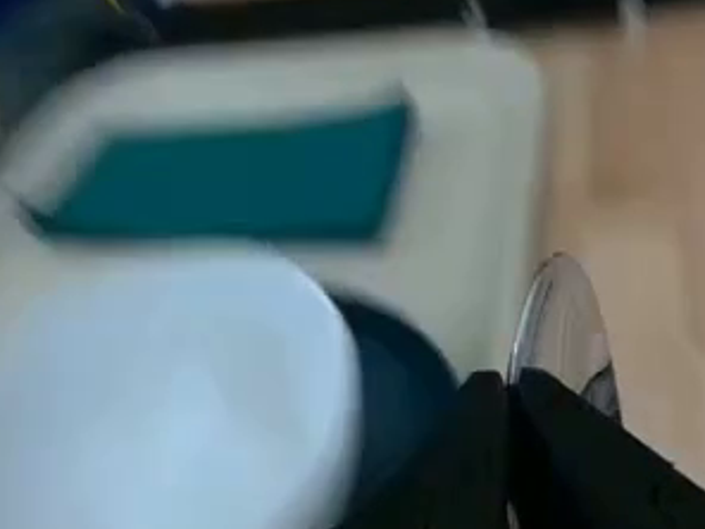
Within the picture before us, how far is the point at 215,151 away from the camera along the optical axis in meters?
0.51

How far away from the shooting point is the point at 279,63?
0.56 metres

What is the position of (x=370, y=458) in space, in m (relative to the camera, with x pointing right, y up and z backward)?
(0.007, -0.077, -0.303)

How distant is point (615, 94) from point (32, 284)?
0.37m

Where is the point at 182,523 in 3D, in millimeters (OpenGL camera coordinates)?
(-64, -98, -294)

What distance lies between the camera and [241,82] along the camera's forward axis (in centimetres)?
56.5

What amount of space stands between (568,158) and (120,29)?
16.52 inches

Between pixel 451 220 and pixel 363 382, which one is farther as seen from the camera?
pixel 451 220

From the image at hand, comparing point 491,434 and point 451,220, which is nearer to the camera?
point 491,434

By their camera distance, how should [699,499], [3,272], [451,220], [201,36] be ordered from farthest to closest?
[201,36], [3,272], [451,220], [699,499]

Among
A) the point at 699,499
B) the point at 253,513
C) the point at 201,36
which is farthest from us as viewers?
the point at 201,36

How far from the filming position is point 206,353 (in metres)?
0.32

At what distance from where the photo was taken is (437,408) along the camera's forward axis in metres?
0.30

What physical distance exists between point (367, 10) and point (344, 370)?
0.41 m

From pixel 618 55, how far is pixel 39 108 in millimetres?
420

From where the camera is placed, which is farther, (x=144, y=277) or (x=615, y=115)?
(x=615, y=115)

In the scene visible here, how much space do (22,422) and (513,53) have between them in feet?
1.15

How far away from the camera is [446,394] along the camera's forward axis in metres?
0.30

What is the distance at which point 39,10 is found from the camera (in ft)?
10.34

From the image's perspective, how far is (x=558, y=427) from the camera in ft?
0.27

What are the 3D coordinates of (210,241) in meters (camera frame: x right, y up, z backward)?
(-0.080, 0.013, -0.446)

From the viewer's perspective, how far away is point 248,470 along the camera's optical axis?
30.2cm

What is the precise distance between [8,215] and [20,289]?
71 millimetres
